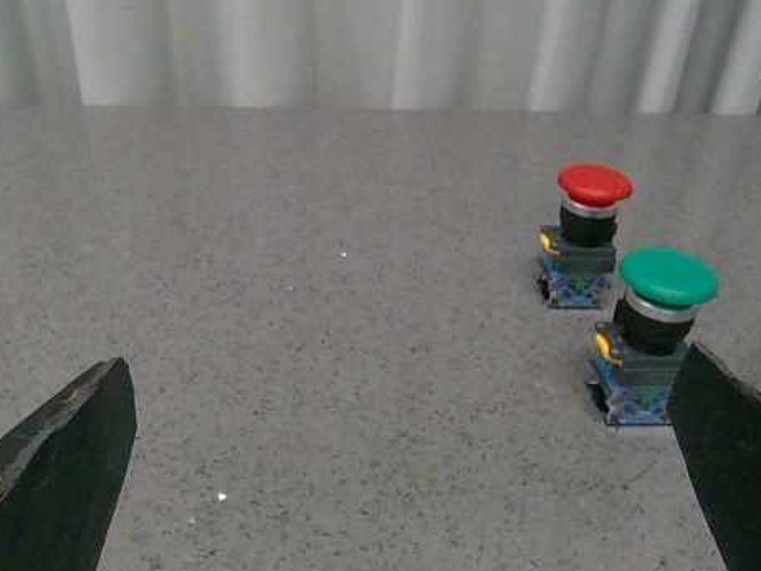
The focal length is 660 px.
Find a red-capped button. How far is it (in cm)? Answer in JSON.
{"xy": [591, 184], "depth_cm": 34.5}
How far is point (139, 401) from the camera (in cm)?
30.8
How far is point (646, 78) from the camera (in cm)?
66.8
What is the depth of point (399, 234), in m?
0.45
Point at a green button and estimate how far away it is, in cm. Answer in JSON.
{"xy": [672, 278], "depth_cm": 26.8}
